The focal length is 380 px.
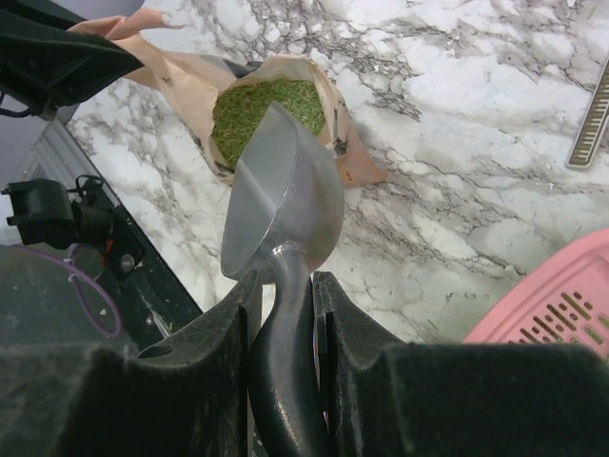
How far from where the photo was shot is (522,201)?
37.7cm

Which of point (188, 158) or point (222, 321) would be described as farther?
point (188, 158)

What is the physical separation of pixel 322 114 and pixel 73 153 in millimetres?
600

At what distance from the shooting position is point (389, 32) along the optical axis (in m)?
0.458

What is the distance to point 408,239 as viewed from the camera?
1.379ft

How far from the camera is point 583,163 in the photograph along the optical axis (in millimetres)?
351

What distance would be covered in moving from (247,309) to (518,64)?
42.6cm

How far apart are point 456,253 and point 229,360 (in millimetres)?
365

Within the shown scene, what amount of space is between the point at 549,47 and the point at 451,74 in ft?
0.315

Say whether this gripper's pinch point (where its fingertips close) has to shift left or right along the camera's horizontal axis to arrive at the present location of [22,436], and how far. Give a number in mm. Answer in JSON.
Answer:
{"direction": "left", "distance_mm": 16}

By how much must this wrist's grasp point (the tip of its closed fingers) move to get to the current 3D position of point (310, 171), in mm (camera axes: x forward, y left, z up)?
(8, -9, 43)

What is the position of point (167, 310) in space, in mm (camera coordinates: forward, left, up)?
(553, 205, -119)

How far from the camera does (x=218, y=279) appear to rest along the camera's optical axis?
20.59 inches

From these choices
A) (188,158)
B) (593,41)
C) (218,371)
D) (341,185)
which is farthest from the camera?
(188,158)

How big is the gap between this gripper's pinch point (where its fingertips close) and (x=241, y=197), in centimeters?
5.2

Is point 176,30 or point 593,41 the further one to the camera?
point 176,30

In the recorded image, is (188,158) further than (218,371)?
Yes

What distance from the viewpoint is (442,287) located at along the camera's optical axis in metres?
0.399

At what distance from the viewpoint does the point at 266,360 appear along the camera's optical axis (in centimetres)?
10.0

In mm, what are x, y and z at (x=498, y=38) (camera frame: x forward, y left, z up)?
(404, -210, 209)

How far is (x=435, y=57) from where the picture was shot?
1.414 feet

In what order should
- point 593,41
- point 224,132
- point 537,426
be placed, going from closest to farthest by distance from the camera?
point 537,426
point 224,132
point 593,41

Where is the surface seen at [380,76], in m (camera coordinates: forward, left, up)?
(0.456, -0.090, 0.188)

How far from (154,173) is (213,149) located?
0.346 m

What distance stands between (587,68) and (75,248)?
0.769 meters

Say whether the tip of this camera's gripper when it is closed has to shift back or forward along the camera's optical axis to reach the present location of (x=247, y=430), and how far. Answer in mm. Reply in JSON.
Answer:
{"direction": "back", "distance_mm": 47}

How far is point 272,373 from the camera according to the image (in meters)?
0.096
